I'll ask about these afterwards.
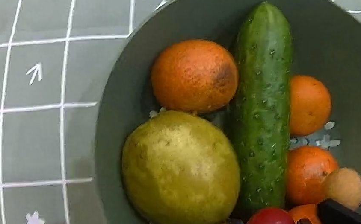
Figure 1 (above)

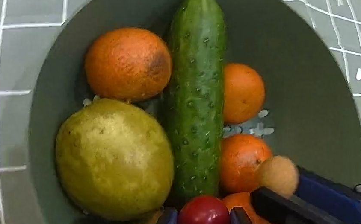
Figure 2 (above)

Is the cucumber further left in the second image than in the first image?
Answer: Yes
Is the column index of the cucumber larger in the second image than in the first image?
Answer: No
